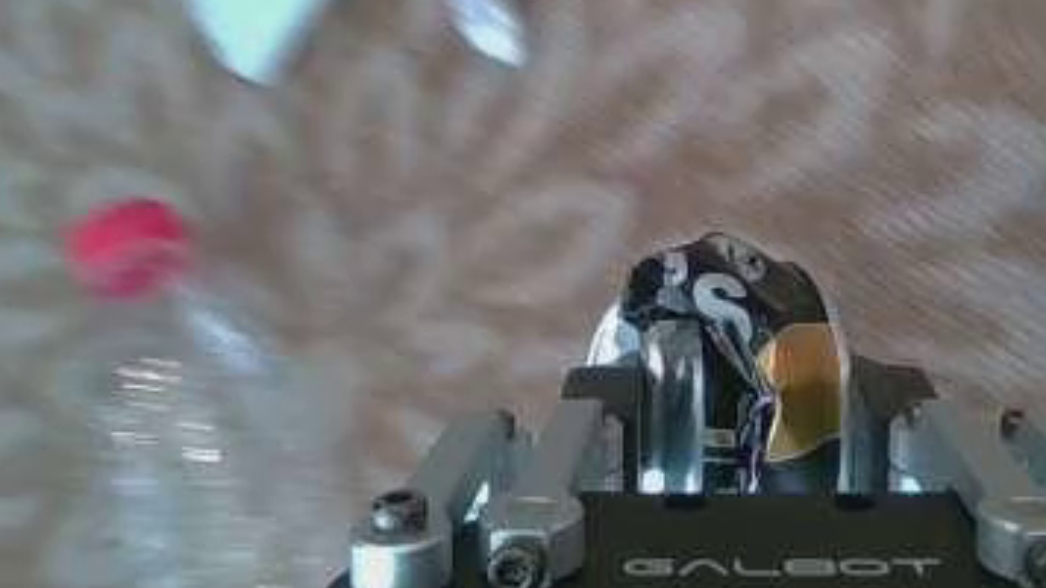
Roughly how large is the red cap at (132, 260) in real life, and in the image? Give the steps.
True size ≈ 2.9 cm
Edge pixels: (114, 204), (144, 294)
Apparent size = √((144 - 114)² + (294 - 204)²) = 95 px
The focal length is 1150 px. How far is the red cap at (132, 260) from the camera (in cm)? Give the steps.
Depth = focal length × true size / apparent size = 1150 × 2.9 / 95 = 35.1 cm
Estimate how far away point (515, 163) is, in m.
0.346
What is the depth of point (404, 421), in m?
0.336
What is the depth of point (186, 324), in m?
0.367
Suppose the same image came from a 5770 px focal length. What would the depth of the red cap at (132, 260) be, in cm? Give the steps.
Depth = focal length × true size / apparent size = 5770 × 2.9 / 95 = 176.1 cm
